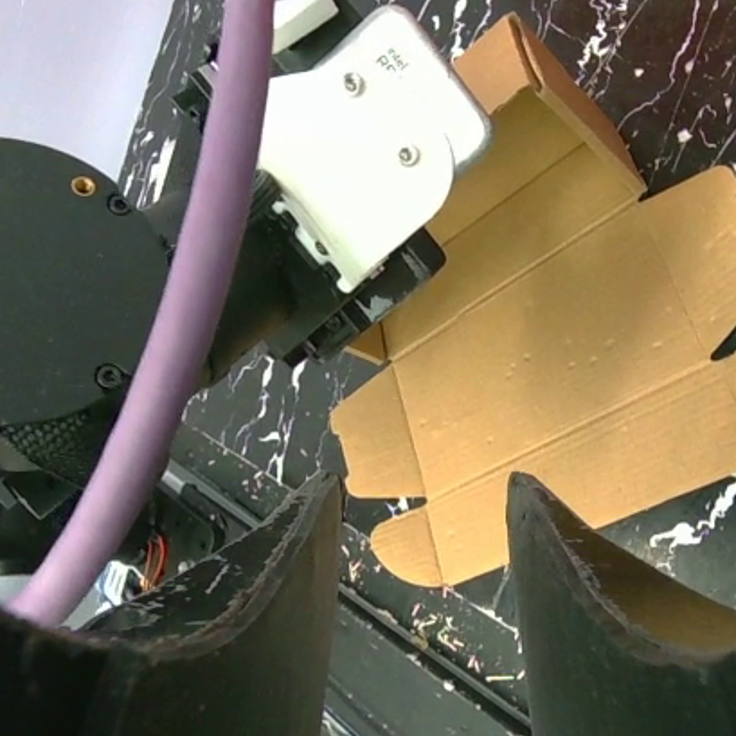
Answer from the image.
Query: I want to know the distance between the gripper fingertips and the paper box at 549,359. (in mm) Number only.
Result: 226
